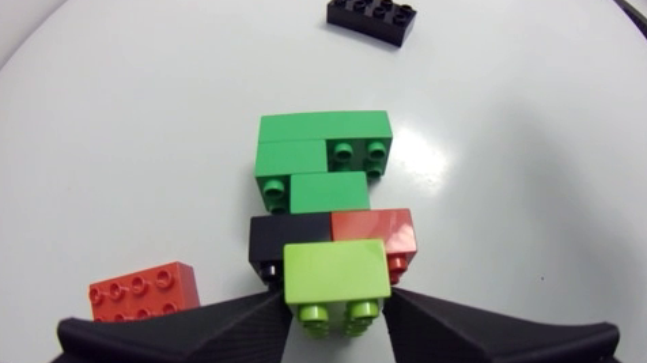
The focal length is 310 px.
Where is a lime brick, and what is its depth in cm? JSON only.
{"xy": [333, 269], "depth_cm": 9.1}
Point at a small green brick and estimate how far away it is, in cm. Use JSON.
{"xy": [330, 192], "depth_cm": 12.4}
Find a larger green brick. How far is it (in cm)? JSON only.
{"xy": [355, 132], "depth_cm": 14.1}
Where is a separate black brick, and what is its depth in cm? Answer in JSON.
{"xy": [364, 12], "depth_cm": 19.2}
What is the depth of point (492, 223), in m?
0.164
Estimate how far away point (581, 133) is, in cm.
19.1
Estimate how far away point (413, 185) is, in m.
0.170
